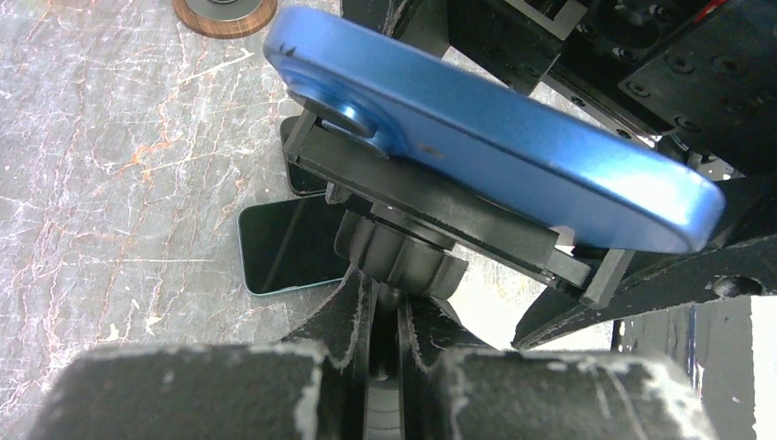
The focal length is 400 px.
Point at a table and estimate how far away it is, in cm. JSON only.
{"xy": [110, 183], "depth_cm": 30.0}
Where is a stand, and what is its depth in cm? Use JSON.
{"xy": [440, 206], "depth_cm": 9.3}
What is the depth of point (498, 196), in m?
0.085
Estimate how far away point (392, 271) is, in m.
0.101
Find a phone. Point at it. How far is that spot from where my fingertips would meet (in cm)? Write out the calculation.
Where the fingertips would meet: pixel (389, 270), depth ≈ 14.9 cm
Phone: pixel (513, 156), depth ≈ 6.0 cm
Ahead = object depth - fingertip depth = 6.0 - 14.9 = -8.9 cm
Right of the fingertips ≈ 2.0 cm
Down from the fingertips ≈ -2.8 cm
Distance = √(ahead² + right² + down²) = √((-8.9)² + 2.0² + (-2.8)²) = 9.5 cm
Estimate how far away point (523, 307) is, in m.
0.313
